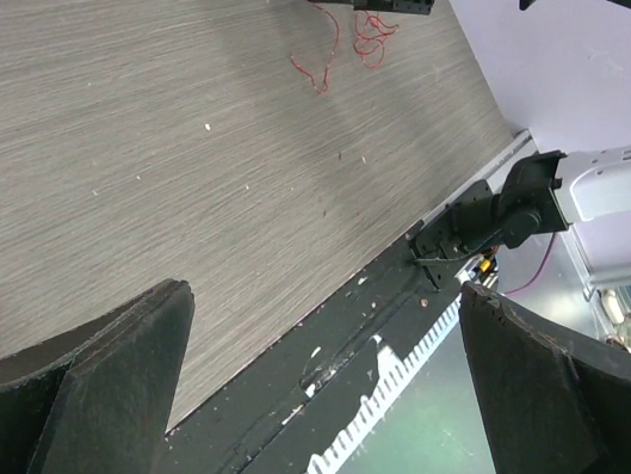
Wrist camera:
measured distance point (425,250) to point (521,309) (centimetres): 44.0
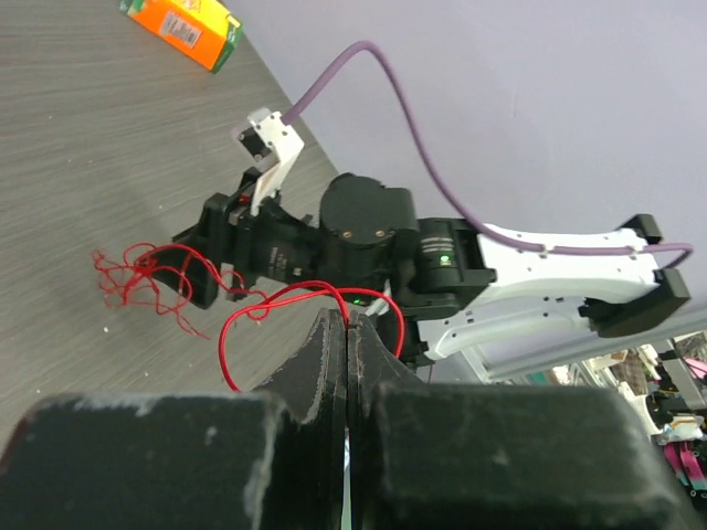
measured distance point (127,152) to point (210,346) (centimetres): 26.8
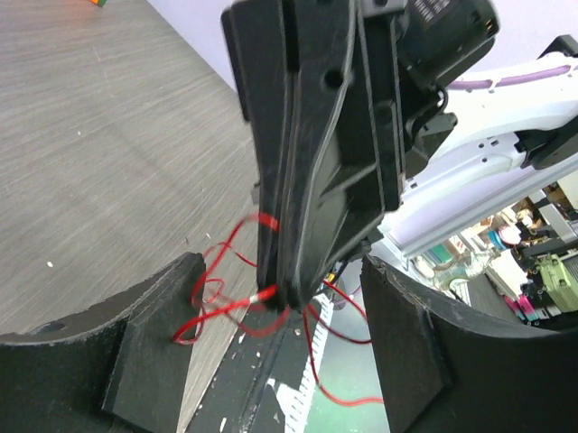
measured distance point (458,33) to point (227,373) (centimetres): 36.2
